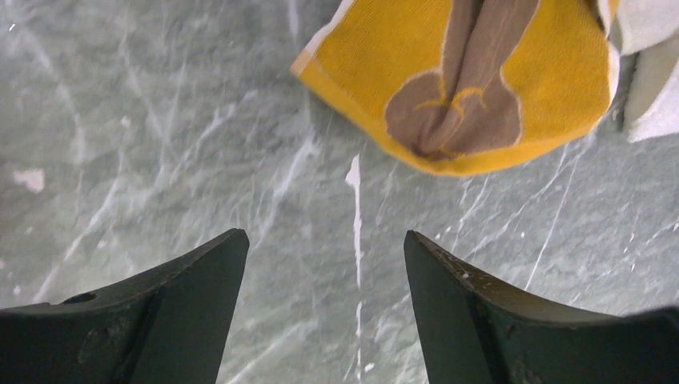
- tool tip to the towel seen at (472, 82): 14.4 centimeters.
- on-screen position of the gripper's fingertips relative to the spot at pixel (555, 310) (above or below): Above.
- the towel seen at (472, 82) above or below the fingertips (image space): Above.
